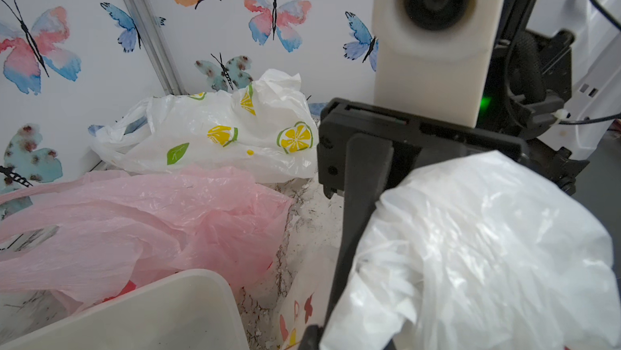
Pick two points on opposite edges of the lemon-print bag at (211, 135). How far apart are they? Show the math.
Actual span ~ 38.8 cm
Edge pixels: (97, 153), (312, 120)
Span in pixels = sqrt((312 - 97)**2 + (153 - 120)**2) = 218 px
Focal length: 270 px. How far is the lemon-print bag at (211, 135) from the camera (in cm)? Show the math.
Depth = focal length * actual span / span in pixels = 270 * 38.8 / 218 = 48.1 cm
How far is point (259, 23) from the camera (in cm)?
60.4
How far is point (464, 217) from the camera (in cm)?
8.4
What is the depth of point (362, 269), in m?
0.09
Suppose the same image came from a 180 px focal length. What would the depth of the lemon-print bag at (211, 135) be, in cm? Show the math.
Depth = focal length * actual span / span in pixels = 180 * 38.8 / 218 = 32.0 cm
